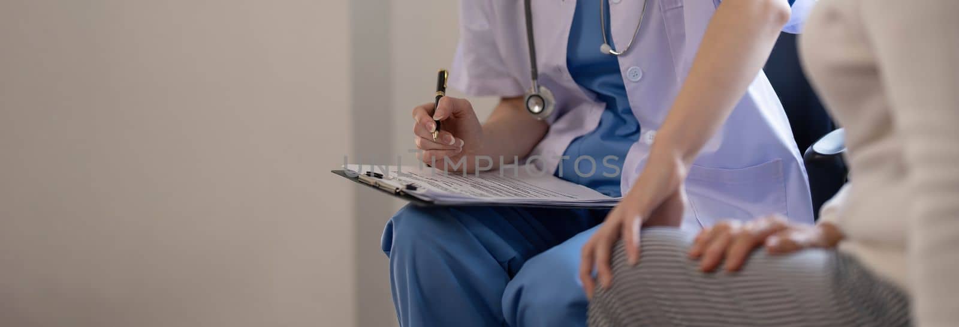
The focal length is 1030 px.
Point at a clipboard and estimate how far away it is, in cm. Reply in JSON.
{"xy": [431, 203], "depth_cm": 104.4}
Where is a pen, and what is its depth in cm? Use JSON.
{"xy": [439, 96], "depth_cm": 131.4}
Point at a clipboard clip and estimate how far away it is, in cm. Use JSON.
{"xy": [383, 186], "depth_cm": 111.6}
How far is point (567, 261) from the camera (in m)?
1.03
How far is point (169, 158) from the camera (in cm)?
184.3
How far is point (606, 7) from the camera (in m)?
1.32
